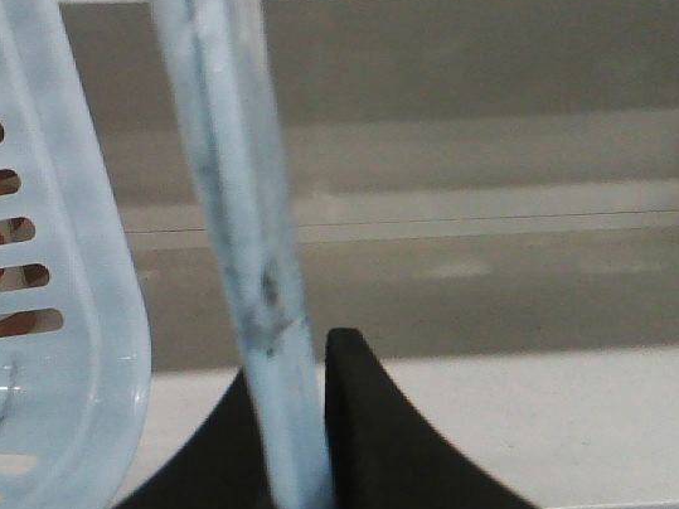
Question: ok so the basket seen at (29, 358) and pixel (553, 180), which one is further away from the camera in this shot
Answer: It would be pixel (553, 180).

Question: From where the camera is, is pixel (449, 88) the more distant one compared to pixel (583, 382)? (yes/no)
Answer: yes

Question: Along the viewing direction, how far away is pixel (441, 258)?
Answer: Somewhere near 58 cm.

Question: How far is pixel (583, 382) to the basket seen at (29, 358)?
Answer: Estimated: 35 cm.

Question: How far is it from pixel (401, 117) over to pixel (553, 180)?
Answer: Approximately 18 cm.

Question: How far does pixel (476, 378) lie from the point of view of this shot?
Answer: Approximately 44 cm.

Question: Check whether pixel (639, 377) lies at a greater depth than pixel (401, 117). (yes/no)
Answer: no

